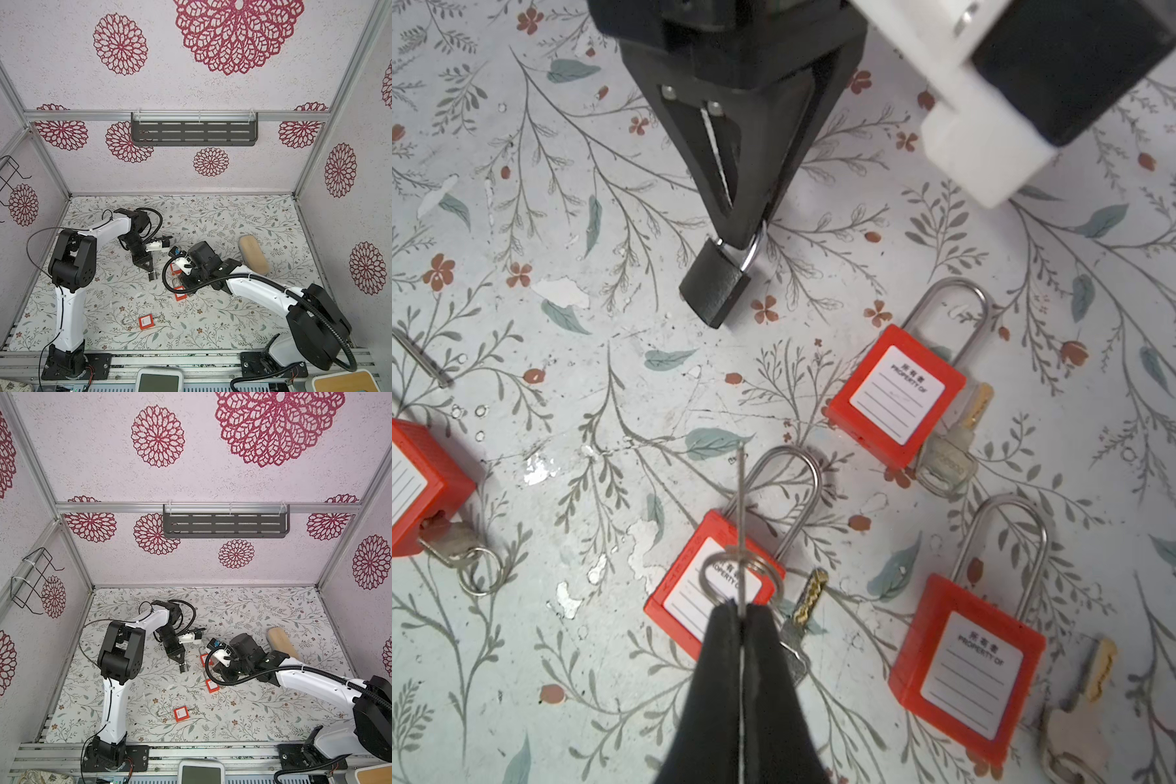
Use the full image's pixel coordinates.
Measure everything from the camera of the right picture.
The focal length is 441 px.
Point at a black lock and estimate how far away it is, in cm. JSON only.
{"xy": [713, 288], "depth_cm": 20.9}
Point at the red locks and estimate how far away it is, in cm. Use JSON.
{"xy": [898, 394], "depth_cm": 18.2}
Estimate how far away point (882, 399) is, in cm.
18.2
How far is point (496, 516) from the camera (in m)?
0.206
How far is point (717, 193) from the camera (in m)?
0.186
